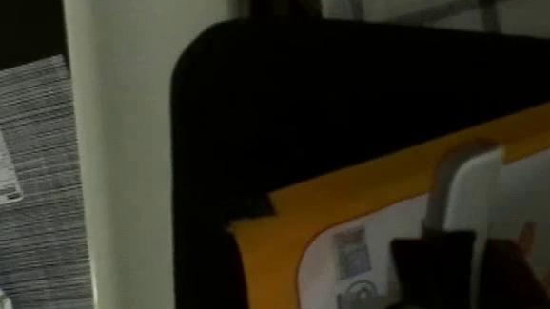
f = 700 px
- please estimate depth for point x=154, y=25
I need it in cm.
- 27.2 centimeters.
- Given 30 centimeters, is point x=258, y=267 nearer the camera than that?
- Yes.
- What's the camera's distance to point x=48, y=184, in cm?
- 52.1 centimeters.
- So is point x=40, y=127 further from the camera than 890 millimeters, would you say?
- No.
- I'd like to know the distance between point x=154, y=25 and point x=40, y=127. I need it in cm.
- 27.3 centimeters.
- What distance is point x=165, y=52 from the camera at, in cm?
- 27.2 centimeters.
